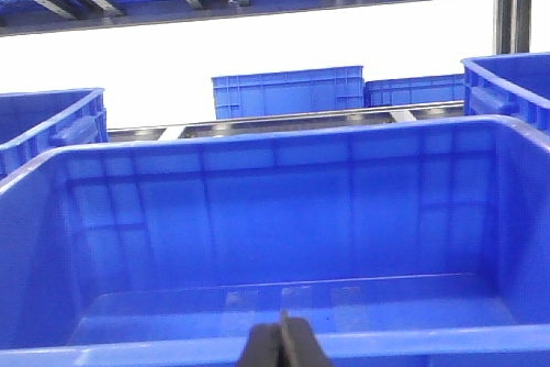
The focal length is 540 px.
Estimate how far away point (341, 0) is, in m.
2.12
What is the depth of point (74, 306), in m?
0.52
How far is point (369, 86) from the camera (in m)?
1.86
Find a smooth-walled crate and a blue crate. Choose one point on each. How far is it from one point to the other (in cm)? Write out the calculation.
Smooth-walled crate: at (447, 253), depth ≈ 53.8 cm
Blue crate: at (318, 89), depth ≈ 155.7 cm
Difference in the image plane ≈ 39.8 cm
Depth difference = 155.7 - 53.8 = 101.9 cm
Straight-line distance = sqrt(difference in the image plane^2 + depth difference^2) = sqrt(39.8^2 + 101.9^2) = 109.4 cm
